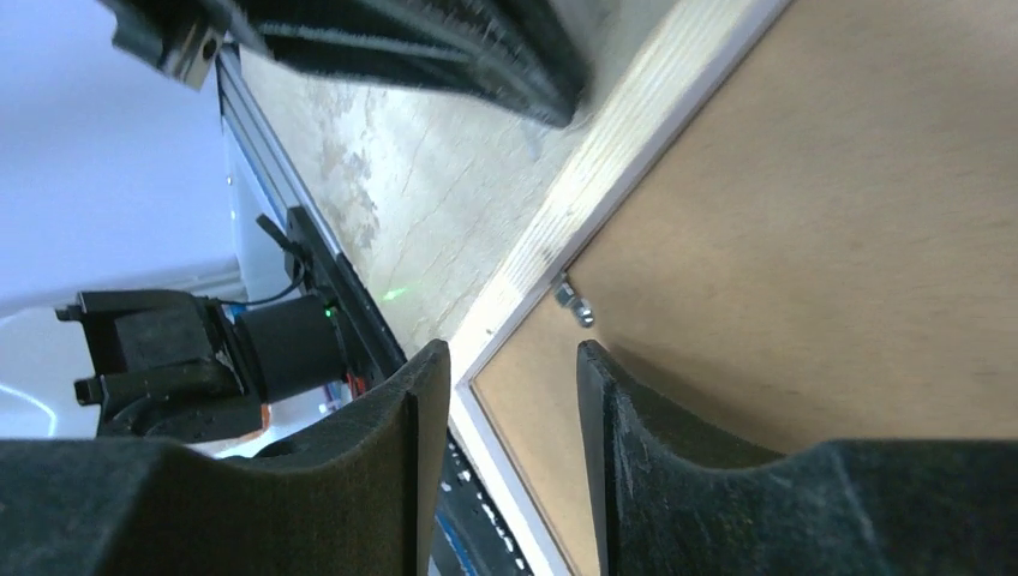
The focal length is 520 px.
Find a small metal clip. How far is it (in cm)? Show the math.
Location: (567, 297)
Edge pixels: (556, 281), (591, 325)
Size in the image = √((591 - 556)² + (325 - 281)²) = 56 px
Real size ≈ 1.7 cm
Depth = focal length · real size / size in the image = 520 · 1.7 / 56 = 15.8 cm
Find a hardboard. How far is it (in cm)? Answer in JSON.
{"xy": [794, 275], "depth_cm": 10.5}
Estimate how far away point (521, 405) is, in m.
0.202
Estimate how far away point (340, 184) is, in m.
0.318
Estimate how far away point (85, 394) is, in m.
0.237
